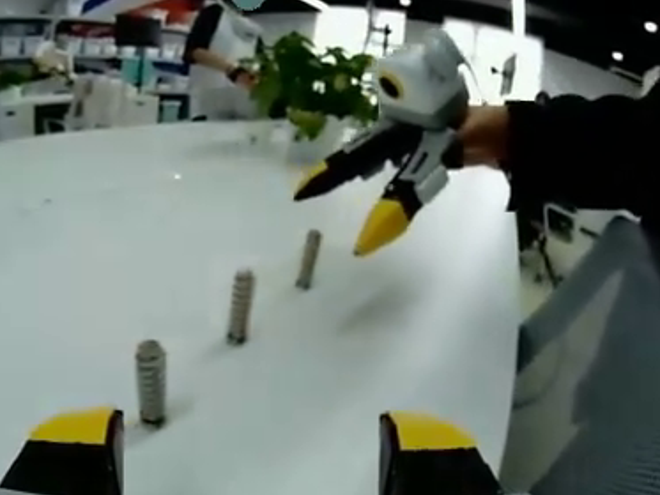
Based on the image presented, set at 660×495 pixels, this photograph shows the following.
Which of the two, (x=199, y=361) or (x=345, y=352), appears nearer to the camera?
(x=199, y=361)

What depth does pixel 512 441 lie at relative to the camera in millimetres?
242

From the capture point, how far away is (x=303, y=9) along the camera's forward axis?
4.960 metres

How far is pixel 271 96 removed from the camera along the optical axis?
2.900 feet

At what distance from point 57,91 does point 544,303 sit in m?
3.488

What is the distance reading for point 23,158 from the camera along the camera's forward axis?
60.5 cm

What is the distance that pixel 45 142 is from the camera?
2.490ft

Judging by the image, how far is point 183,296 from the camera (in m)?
0.303

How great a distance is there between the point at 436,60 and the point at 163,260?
31.7cm

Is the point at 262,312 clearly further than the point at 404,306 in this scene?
No

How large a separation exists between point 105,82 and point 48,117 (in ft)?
1.888

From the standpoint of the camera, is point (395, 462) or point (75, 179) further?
point (75, 179)

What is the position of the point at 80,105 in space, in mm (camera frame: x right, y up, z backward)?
(-1855, 1104, -2237)

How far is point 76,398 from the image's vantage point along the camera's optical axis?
174 millimetres

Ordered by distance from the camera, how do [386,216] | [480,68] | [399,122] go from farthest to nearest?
[480,68], [399,122], [386,216]

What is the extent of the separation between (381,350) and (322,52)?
0.779 meters

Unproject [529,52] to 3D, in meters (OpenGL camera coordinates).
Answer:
(2.784, 2.502, -3.979)

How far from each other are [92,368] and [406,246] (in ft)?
1.387

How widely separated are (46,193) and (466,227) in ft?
2.394

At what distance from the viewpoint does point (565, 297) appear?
13.31 inches

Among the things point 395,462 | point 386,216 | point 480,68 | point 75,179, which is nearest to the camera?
point 395,462

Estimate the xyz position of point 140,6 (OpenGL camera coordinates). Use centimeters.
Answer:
(-244.8, 336.9, -388.1)

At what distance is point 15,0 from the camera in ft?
8.334
